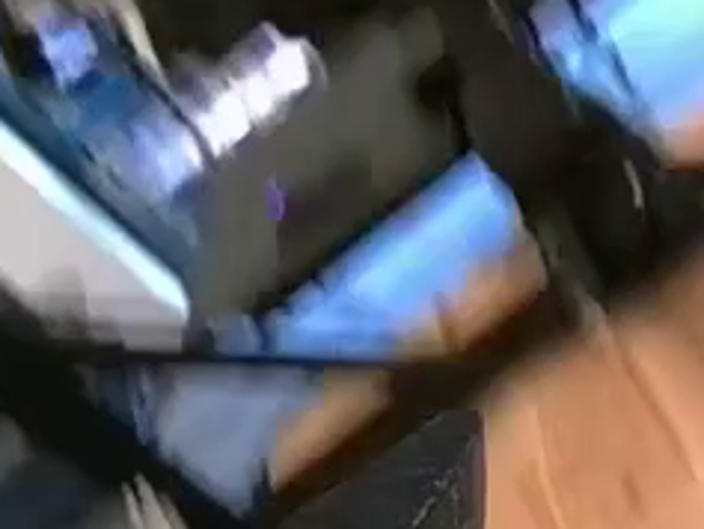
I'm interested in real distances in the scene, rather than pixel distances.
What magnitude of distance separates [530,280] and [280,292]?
32.5cm

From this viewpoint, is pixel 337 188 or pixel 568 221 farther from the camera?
pixel 337 188

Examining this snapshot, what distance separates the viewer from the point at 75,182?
3.632 metres

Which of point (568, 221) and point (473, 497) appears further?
point (568, 221)

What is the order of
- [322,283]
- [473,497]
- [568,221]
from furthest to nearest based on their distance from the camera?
[322,283] → [568,221] → [473,497]

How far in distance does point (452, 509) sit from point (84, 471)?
2.102 ft

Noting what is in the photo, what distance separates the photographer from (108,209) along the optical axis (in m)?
3.676

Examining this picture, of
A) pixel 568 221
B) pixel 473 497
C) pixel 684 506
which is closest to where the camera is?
pixel 473 497

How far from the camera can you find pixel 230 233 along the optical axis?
1.200 meters

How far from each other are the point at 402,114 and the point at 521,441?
20.50 inches

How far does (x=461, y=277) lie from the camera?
2.745 feet

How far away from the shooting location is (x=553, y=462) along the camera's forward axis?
1.901 feet

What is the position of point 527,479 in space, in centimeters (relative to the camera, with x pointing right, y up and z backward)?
(10.9, -13.3, -58.7)

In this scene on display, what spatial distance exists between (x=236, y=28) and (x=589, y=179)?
382 millimetres

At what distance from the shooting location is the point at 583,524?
1.709 ft

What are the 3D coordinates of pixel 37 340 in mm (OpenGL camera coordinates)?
(-189, -48, -659)

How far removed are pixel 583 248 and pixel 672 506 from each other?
0.220m

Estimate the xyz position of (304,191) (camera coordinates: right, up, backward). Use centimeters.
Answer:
(-4.4, 7.7, -106.8)

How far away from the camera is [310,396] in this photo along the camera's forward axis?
85.3 centimetres

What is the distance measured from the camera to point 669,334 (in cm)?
58.6

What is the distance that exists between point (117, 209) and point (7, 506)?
59.24 inches

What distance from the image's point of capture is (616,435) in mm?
556

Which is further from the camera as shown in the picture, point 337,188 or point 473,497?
point 337,188
